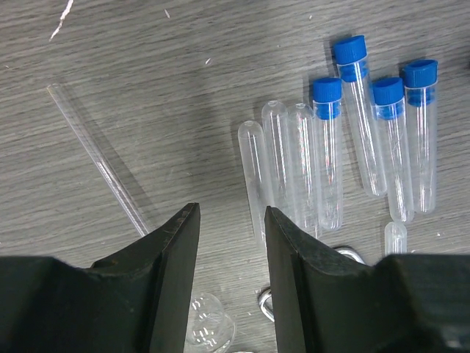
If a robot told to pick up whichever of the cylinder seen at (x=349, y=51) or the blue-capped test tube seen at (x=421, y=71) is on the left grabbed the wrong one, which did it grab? The blue-capped test tube.
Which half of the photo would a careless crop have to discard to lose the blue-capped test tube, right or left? Right.
